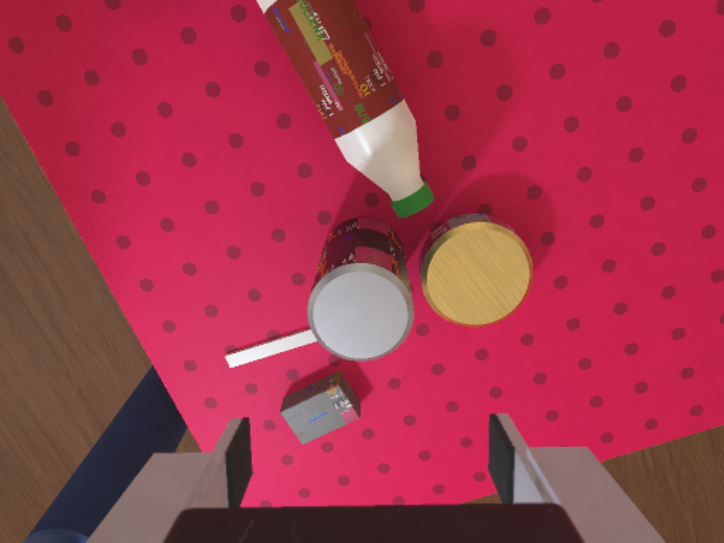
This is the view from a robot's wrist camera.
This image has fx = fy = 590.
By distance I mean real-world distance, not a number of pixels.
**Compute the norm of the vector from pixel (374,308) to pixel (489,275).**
around 12.4 cm

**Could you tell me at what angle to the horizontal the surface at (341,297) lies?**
around 0 degrees

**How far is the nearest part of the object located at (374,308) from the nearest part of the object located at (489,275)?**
around 1.2 cm

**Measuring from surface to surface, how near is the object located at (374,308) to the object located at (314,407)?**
around 7.3 cm

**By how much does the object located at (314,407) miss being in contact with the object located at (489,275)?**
around 10.2 cm

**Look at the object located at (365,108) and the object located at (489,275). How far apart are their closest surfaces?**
around 2.7 cm

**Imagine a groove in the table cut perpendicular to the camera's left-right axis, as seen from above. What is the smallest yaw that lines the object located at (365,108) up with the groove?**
around 32 degrees

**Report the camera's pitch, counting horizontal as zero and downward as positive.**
around 71 degrees

